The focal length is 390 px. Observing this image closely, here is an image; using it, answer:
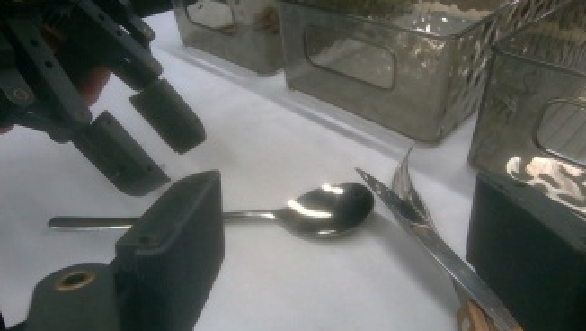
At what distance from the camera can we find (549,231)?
0.238 ft

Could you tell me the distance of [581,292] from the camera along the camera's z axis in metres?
0.066

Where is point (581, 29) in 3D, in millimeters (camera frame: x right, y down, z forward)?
(230, -108, 299)

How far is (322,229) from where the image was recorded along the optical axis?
0.206 metres

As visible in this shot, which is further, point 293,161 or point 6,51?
point 293,161

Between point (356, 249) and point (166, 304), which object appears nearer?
point (166, 304)

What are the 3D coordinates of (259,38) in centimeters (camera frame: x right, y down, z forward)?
(-2.9, -11.2, 34.8)

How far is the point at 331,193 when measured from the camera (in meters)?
0.215

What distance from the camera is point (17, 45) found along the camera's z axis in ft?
0.524

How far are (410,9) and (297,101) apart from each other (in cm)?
23.9

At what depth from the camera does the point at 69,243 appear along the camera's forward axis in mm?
220

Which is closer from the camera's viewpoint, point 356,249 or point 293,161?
point 356,249

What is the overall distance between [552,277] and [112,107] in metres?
0.349

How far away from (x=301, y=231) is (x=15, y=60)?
147 mm

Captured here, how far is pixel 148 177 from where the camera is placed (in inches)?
7.28

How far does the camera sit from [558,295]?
70 mm

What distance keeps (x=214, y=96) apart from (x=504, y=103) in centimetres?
23.3

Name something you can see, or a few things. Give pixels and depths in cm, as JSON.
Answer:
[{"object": "shiny metal spoon", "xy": [326, 211], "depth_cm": 20.8}]
